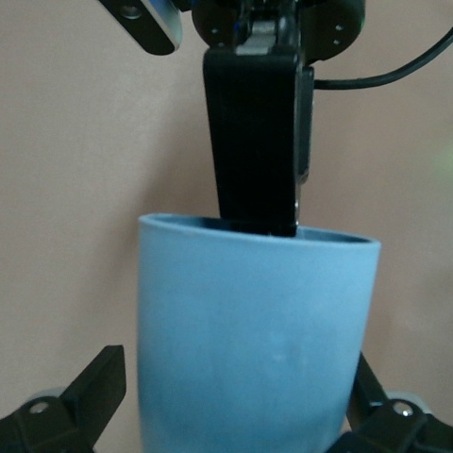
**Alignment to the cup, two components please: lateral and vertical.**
1.0 centimetres right, 4.3 centimetres up

